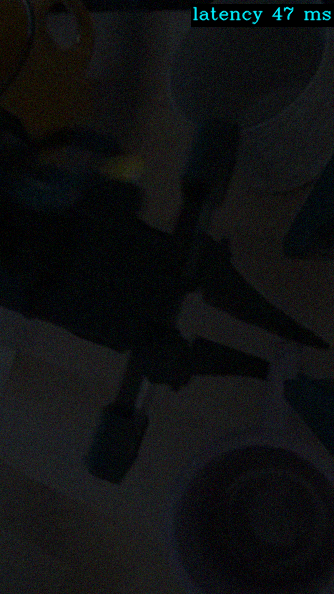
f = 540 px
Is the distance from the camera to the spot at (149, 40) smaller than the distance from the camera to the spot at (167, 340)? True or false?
false
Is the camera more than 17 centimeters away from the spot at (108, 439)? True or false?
true
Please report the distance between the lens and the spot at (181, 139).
46.8 centimeters
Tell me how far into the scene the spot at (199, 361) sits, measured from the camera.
26.6 centimeters
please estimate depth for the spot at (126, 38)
53.3 centimeters
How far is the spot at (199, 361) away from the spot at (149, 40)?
36.4 centimeters
